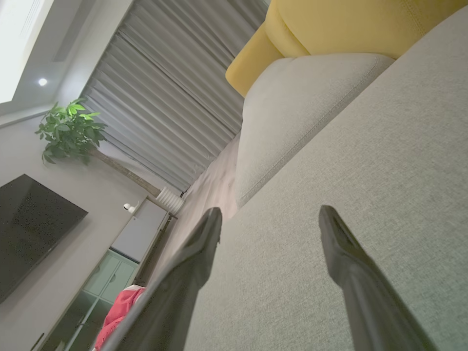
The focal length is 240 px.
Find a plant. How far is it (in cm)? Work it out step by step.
Position in the image: (68, 134)
Edge pixels: (65, 107), (79, 160)
Size in pixels = √((79 − 65)² + (160 − 107)²) = 55 px
True size ≈ 66.9 cm
Depth = focal length × true size / size in pixels = 240 × 66.9 / 55 = 291.9 cm
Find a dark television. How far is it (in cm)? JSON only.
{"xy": [8, 239], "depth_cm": 191.2}
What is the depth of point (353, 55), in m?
0.651
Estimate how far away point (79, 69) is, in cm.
327.1
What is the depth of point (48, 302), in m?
1.934
